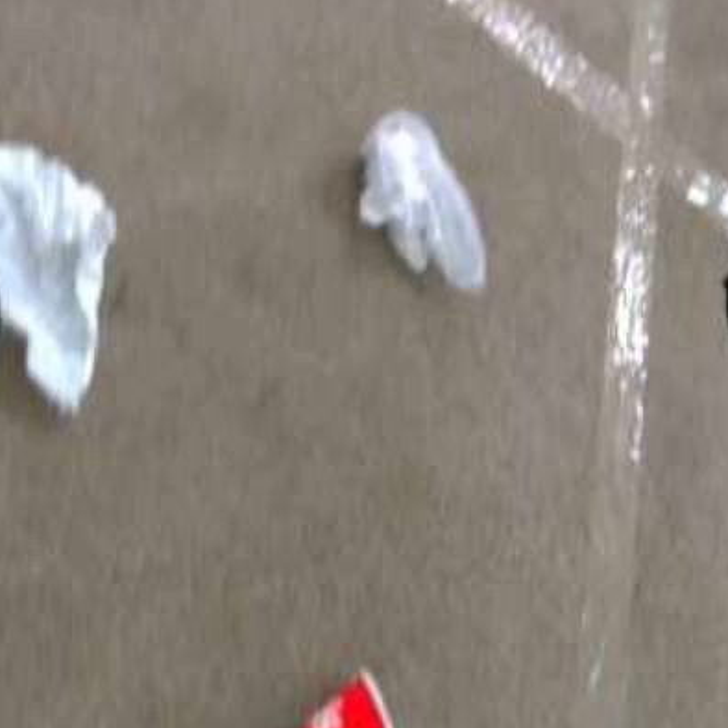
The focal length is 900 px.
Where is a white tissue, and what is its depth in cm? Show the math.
Location: (414, 194)
Endpoints: (385, 228), (462, 185)
Size in the image = sqrt((462 - 385)^2 + (228 - 185)^2) = 88 px
Real size: about 6.1 cm
Distance = focal length * real size / size in the image = 900 * 6.1 / 88 = 62.4 cm
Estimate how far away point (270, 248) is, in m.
0.558
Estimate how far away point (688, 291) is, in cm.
73.6
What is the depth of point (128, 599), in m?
0.461
